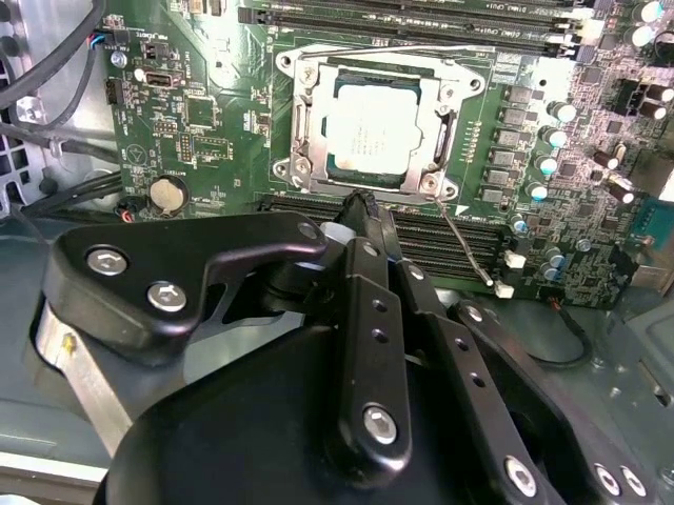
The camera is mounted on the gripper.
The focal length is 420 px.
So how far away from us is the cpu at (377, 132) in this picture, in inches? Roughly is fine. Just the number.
8
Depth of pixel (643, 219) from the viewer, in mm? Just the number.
224
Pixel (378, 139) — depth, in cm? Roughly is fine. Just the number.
21
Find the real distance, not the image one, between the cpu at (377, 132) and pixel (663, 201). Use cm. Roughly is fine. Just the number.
16
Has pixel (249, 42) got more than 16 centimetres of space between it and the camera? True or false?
True
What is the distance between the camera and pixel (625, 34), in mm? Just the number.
189
